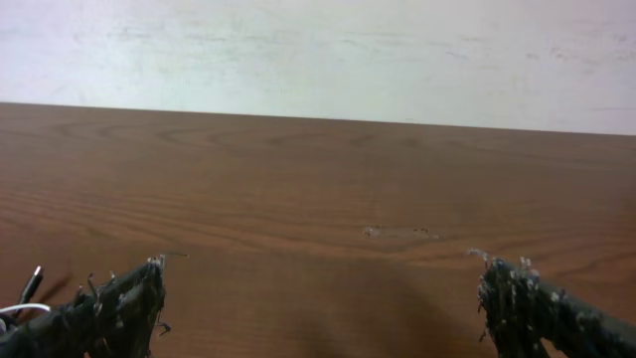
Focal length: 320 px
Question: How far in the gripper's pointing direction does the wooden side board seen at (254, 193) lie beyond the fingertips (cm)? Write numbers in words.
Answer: Thirty centimetres

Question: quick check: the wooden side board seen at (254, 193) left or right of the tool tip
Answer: Left

